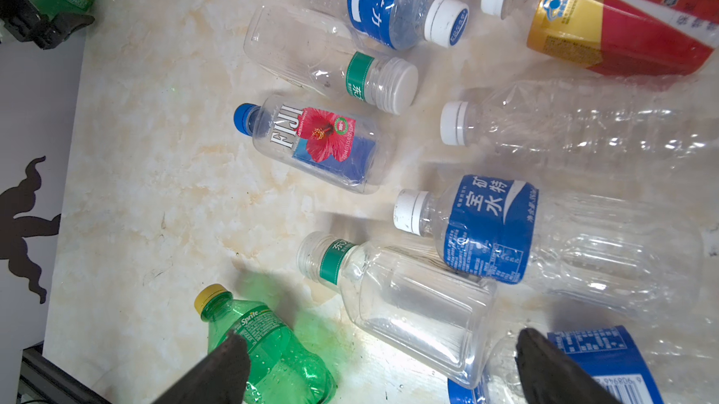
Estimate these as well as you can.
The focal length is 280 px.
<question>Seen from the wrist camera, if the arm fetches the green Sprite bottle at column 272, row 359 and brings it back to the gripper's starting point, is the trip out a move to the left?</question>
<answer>yes</answer>
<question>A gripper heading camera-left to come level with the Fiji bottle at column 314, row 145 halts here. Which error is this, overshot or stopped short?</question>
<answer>stopped short</answer>
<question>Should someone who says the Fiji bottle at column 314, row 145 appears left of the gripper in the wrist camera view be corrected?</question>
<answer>no</answer>
